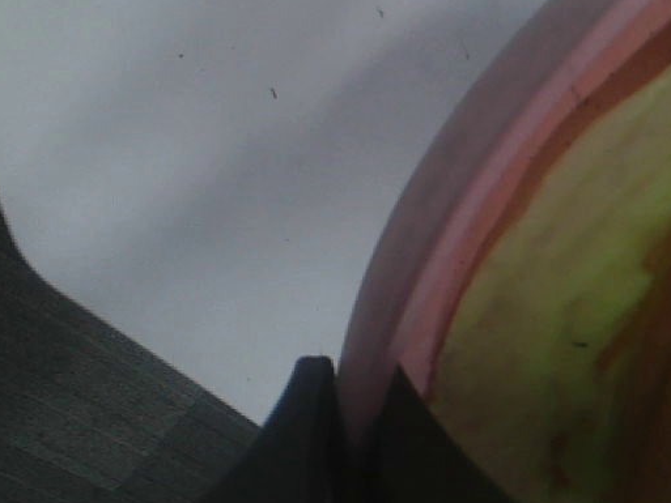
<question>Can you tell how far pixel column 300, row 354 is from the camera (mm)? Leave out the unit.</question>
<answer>300</answer>
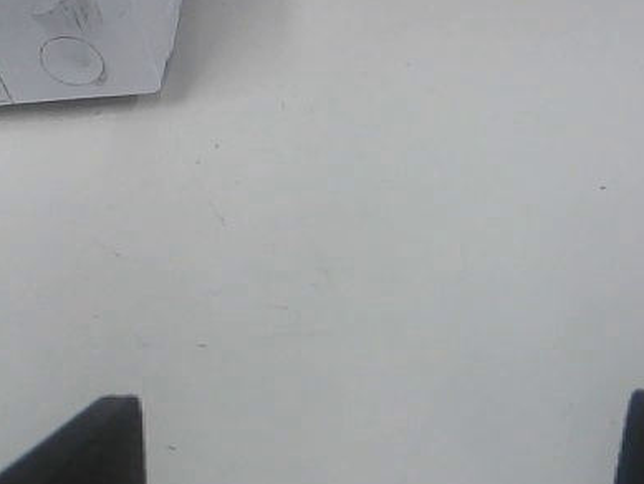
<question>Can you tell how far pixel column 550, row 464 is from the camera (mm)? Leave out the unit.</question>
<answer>364</answer>
